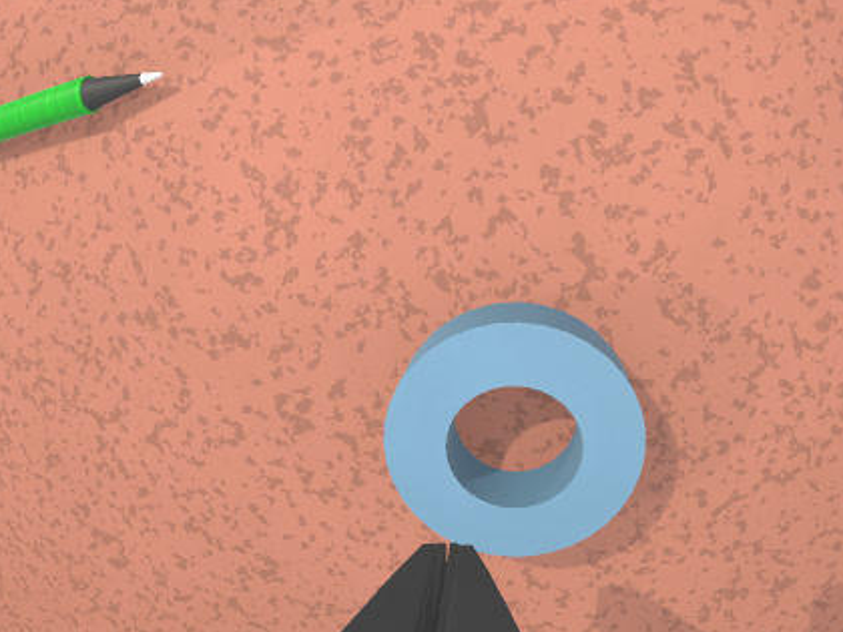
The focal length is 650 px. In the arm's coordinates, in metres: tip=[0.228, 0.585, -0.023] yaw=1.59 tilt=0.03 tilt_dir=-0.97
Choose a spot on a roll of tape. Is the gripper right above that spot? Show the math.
Roll of tape: pixel (496, 494)
Spot straight below the gripper: (472, 436)
Offset right in the image: about 0.007 m
Offset up in the image: about -0.009 m
Image right, in the arm's axes = (cos(yaw), sin(yaw)) = (cos(1.59), sin(1.59)) = (-0.019, 1.000)
Image up, in the arm's axes = (-sin(yaw), cos(yaw)) = (-1.000, -0.019)
Move = offset right * image right + offset up * image up = 0.007 * (-0.019, 1.000) + (-0.009) * (-1.000, -0.019) = (0.009, 0.007) m
Target = tip + move = (0.228, 0.585) + (0.009, 0.007) = (0.237, 0.592) m
Length of the move = sqrt(0.009^2 + 0.007^2) = 0.011 m
Lined up (within 0.02 m)? 0.011 < 0.02, so yes
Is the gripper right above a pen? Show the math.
Pen: pixel (11, 121)
Spot straight below the gripper: (472, 436)
Offset right in the image: about -0.131 m
Offset up in the image: about 0.091 m
Image right, in the arm's axes = (cos(yaw), sin(yaw)) = (cos(1.59), sin(1.59)) = (-0.019, 1.000)
Image up, in the arm's axes = (-sin(yaw), cos(yaw)) = (-1.000, -0.019)
Move = offset right * image right + offset up * image up = -0.131 * (-0.019, 1.000) + 0.091 * (-1.000, -0.019) = (-0.089, -0.133) m
Target = tip + move = (0.228, 0.585) + (-0.089, -0.133) = (0.139, 0.452) m
Length of the move = sqrt((-0.089)^2 + (-0.133)^2) = 0.160 m
Lined up (within 0.02 m)? 0.160 >= 0.02, so no
